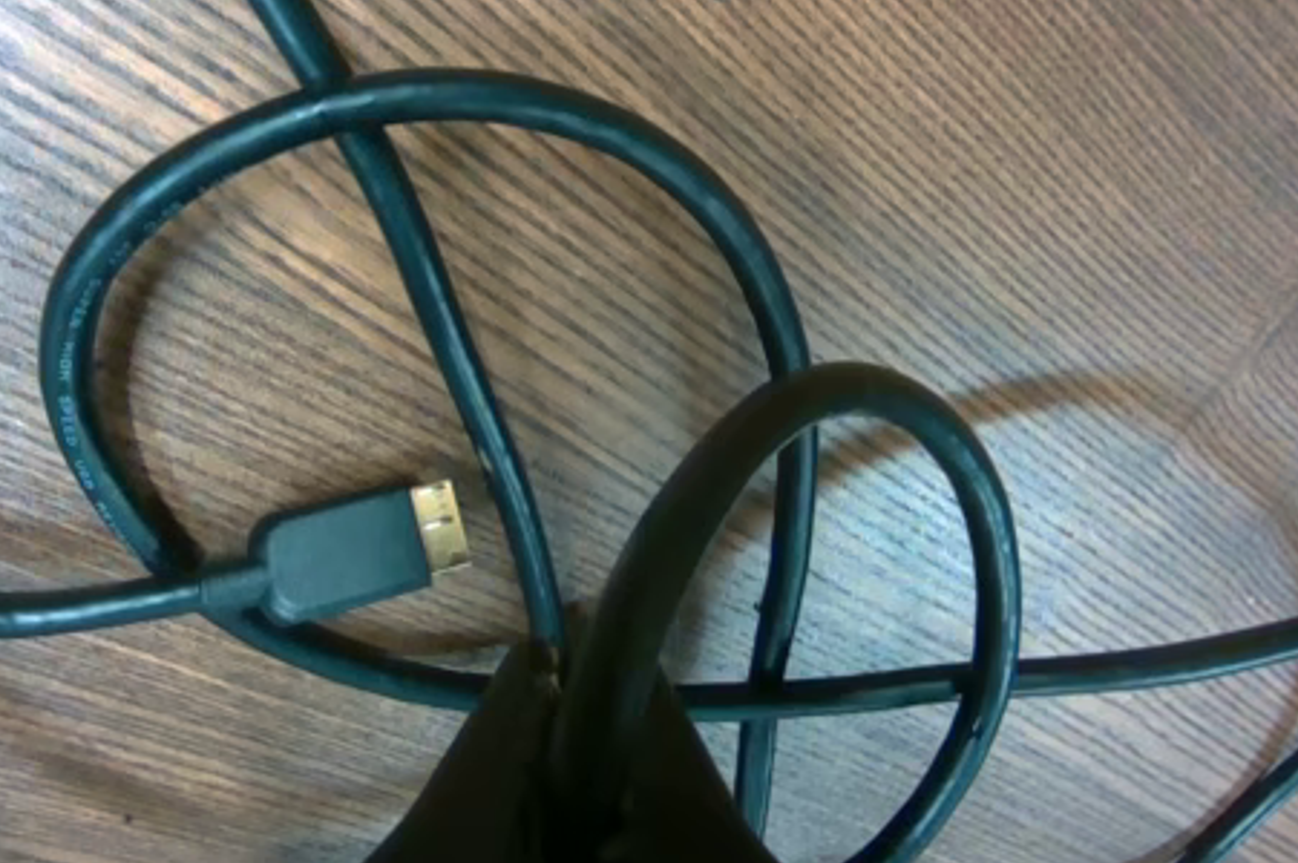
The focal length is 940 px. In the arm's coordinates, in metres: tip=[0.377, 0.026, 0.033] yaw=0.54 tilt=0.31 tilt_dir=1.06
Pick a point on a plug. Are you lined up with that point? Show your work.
Plug: at (352, 550)
Going straight down, the gripper lands at: (506, 515)
Error right in the picture ≈ -0.021 m
Error up in the picture ≈ 0.000 m
Picture right, in the arm's axes = (cos(yaw), sin(yaw)) = (cos(0.54), sin(0.54)) = (0.858, 0.514)
Picture up, in the arm's axes = (-sin(yaw), cos(yaw)) = (-0.514, 0.858)
Move = error right × picture right + error up × picture up = -0.021 × (0.858, 0.514) + 0.000 × (-0.514, 0.858) = (-0.018, -0.011) m
Target = tip + move = (0.377, 0.026) + (-0.018, -0.011) = (0.359, 0.015) m
Length of the move = √((-0.018)² + (-0.011)²) = 0.021 m
Lined up (within 0.02 m)? 0.021 ≥ 0.02, so no
